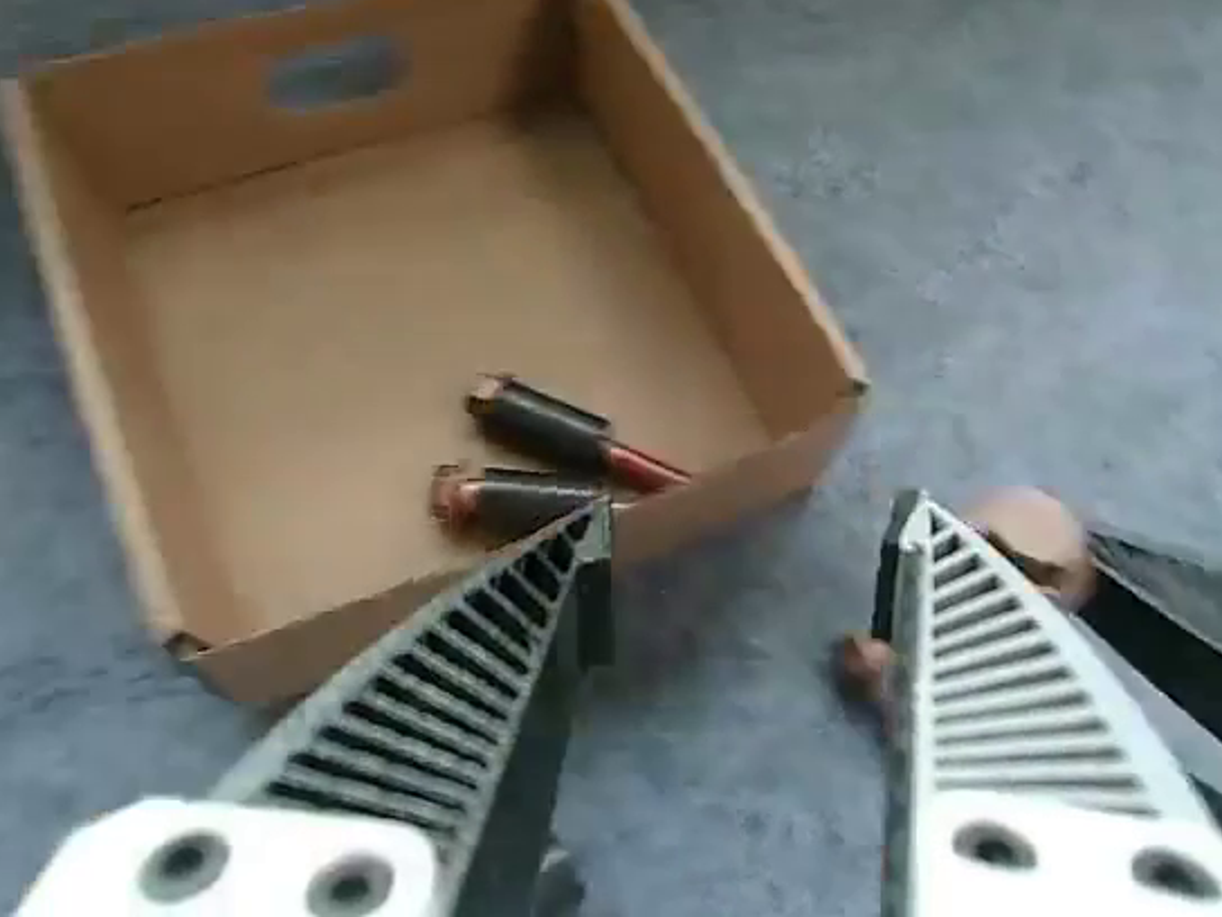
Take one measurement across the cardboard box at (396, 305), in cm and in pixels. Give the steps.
Real span ≈ 18.9 cm
Opposite edges: (81, 408), (749, 190)
Apparent span = √((749 − 81)² + (408 − 190)²) = 703 px
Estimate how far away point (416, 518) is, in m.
0.311
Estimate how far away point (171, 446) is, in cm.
30.2
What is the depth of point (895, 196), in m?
0.407
